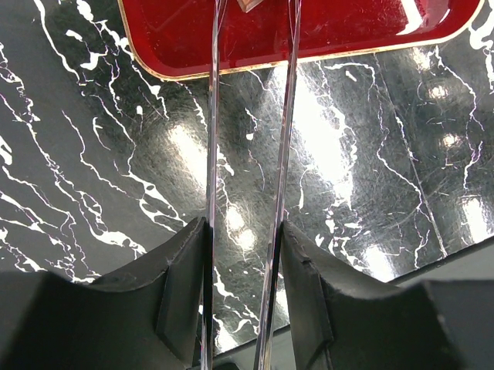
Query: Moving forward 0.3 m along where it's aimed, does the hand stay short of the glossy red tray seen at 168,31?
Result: No.
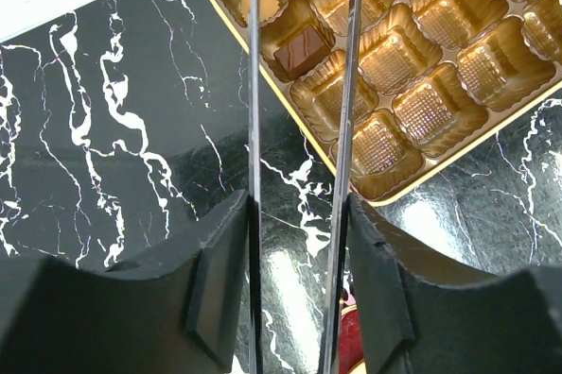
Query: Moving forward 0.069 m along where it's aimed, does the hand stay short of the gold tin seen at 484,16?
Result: Yes.
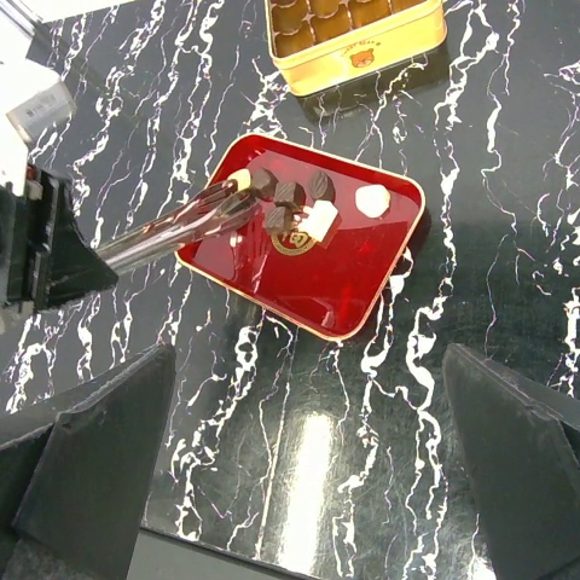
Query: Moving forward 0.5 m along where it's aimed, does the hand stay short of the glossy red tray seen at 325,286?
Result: No.
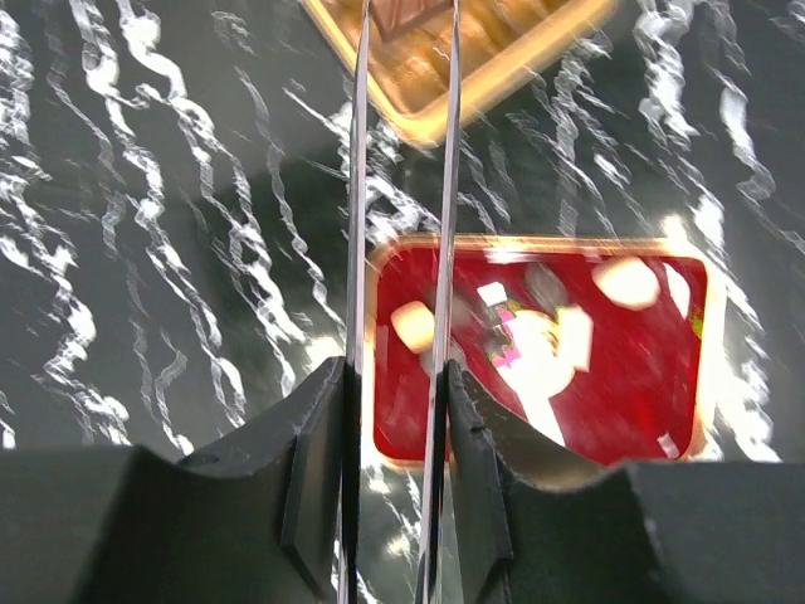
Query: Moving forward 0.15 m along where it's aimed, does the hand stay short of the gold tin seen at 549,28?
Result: Yes.
